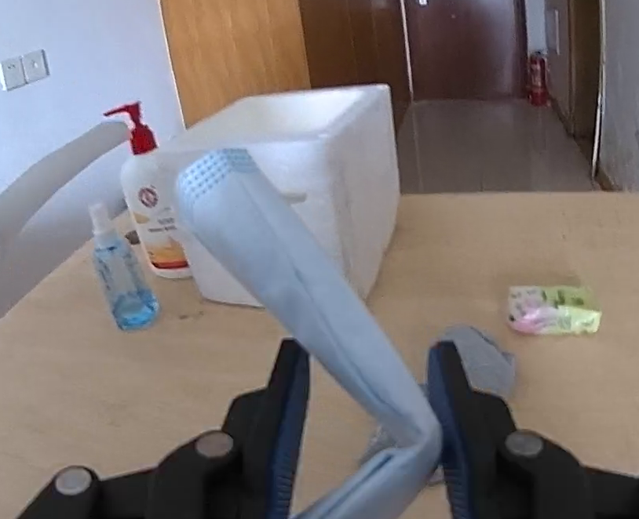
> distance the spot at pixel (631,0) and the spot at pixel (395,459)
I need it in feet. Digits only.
7
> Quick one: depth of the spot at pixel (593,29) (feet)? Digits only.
7
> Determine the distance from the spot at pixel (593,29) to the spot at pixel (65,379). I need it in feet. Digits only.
10
